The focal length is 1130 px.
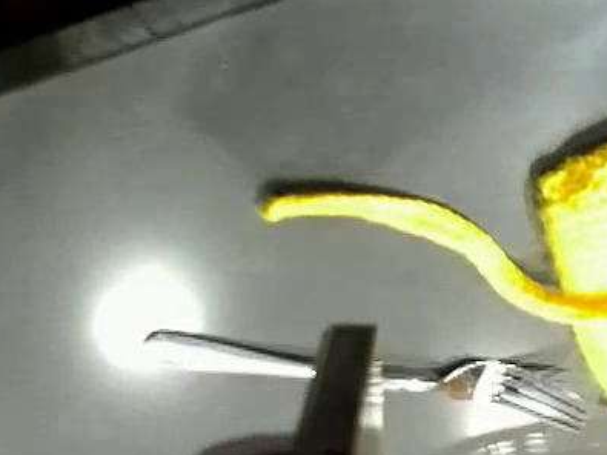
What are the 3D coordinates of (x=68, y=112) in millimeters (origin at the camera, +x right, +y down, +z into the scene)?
(-86, -42, 441)

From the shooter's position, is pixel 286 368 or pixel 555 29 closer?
pixel 555 29

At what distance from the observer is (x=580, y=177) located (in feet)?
1.47

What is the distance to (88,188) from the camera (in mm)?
457

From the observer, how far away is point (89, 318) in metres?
0.49

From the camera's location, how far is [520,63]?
17.10 inches

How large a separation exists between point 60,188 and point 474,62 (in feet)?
0.55

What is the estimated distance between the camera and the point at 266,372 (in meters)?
0.51

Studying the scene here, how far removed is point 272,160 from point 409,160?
0.179 ft

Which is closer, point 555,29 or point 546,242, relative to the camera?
point 555,29

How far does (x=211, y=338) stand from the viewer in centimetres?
49.8

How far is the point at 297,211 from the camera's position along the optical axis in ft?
1.51

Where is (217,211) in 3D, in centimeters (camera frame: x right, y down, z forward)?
(-3.3, -0.6, 46.4)

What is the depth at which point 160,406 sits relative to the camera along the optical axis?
0.52 metres

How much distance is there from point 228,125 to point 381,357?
0.13 metres

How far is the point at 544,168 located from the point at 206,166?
0.449 ft

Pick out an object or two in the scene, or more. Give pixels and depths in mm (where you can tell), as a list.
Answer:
- yellow tie [431, 223]
- counter [355, 85]: 438 mm
